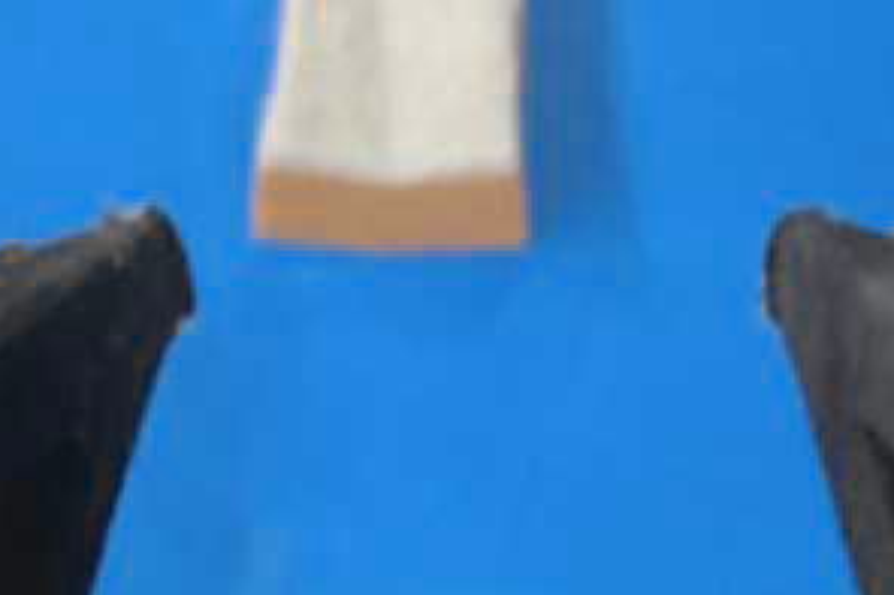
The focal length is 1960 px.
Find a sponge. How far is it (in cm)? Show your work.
Position in the image: (406, 31)
Opposite edges: (279, 31), (526, 40)
Apparent span = √((526 − 279)² + (40 − 31)²) = 247 px
Real span ≈ 5.4 cm
Depth = focal length × real span / apparent span = 1960 × 5.4 / 247 = 42.9 cm
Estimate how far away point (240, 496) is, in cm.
39.1
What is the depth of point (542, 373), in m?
0.409
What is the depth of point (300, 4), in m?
0.435
